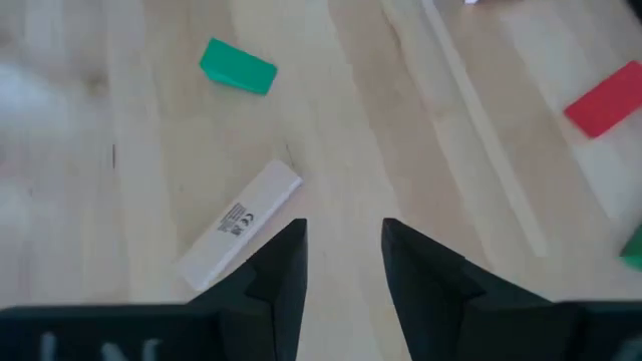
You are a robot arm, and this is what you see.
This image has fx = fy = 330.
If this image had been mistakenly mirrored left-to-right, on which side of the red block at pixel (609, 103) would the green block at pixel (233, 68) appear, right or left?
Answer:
Right.
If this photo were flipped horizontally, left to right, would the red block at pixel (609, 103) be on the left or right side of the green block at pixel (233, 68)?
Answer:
Left.
